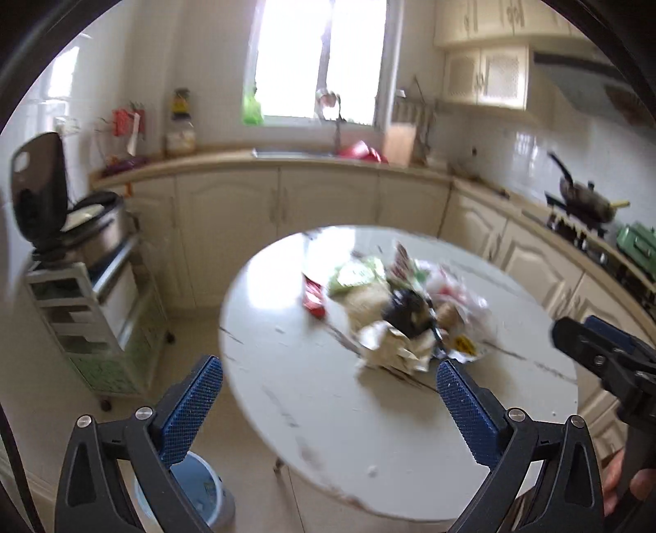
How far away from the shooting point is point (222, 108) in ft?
3.700

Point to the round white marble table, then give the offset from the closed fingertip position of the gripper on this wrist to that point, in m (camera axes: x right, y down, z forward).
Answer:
(312, 394), offset (-0.021, 0.066, 0.108)

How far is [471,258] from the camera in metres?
0.559

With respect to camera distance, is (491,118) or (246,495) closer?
(246,495)

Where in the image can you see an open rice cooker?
[74,230]

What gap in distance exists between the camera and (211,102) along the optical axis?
1.081 meters

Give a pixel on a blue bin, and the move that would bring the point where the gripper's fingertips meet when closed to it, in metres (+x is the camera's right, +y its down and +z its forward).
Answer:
[201,492], offset (-0.414, 0.601, 0.426)

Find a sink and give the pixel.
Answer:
[295,154]

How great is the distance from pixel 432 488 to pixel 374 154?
138.4 centimetres

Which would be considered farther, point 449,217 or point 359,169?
point 449,217

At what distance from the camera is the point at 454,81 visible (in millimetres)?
1281

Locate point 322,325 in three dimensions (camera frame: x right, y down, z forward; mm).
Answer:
(-14, 45, 322)

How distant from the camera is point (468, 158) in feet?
5.630

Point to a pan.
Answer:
(586,201)

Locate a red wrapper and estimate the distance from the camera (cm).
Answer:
(314, 297), 36.3 cm

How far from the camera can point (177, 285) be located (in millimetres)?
1096

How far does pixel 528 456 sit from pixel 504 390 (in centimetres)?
26.9

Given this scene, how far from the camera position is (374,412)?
22.8cm

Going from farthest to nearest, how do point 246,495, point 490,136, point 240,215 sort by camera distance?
1. point 490,136
2. point 240,215
3. point 246,495

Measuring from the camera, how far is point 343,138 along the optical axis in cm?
142.0

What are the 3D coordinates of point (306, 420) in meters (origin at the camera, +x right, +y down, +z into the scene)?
(-0.025, 0.117, 0.214)

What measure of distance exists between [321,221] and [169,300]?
2.744 ft

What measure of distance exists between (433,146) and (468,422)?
6.597 ft
